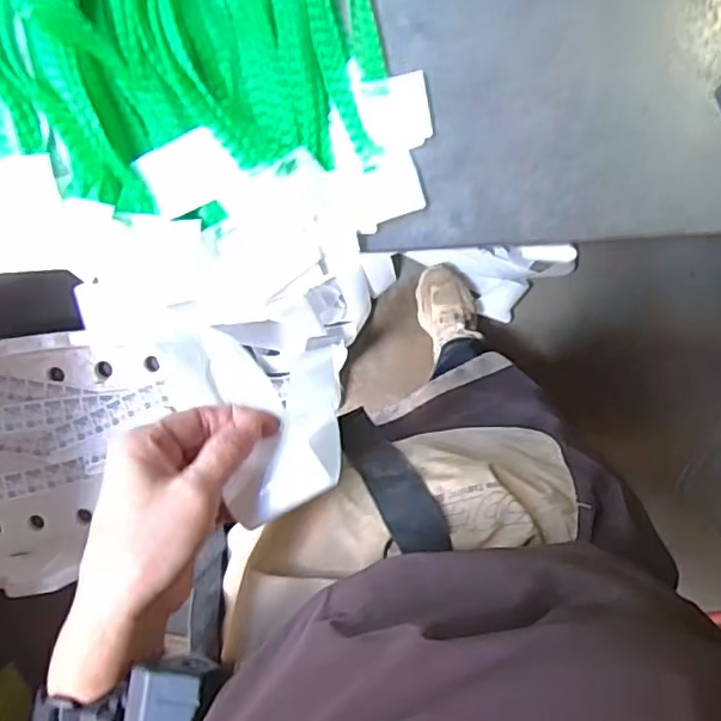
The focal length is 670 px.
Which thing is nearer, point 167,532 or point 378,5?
point 167,532

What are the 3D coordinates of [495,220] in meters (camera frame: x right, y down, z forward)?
(0.094, -0.095, 0.456)

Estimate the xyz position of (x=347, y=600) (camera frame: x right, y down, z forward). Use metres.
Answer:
(-0.005, 0.106, 0.289)

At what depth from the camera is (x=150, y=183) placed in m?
0.417

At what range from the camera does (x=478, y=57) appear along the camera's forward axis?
444 millimetres

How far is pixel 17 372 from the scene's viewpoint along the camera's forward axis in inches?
50.42

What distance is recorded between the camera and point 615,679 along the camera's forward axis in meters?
0.197

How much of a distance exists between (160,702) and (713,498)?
1.349 metres

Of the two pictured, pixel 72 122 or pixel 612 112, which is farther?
pixel 612 112

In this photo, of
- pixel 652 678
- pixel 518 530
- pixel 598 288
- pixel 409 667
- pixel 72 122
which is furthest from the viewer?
pixel 598 288

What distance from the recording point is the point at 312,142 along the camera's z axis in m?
0.428

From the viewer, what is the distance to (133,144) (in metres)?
0.422

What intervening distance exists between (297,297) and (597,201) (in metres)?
0.788

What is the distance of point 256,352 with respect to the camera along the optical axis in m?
1.236

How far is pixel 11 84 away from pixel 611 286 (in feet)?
3.683

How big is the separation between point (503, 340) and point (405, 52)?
908 millimetres

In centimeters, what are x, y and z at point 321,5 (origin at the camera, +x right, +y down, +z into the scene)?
(-2.3, -21.4, 41.5)

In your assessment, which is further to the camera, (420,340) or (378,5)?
(420,340)

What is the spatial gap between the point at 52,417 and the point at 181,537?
106.7 cm

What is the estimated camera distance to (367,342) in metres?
1.293

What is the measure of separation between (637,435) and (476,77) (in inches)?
42.83

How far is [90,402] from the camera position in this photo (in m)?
1.284

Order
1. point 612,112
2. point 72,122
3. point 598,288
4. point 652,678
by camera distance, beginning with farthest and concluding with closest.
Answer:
point 598,288, point 612,112, point 72,122, point 652,678
